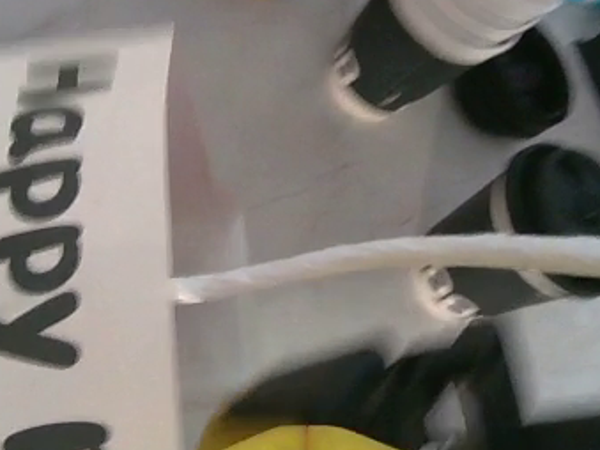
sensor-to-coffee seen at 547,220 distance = 0.347m.
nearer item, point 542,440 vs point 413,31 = Point 542,440.
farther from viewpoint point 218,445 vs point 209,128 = Point 209,128.
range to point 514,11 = 0.363m.
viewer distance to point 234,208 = 0.406m.
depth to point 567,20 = 0.645m.
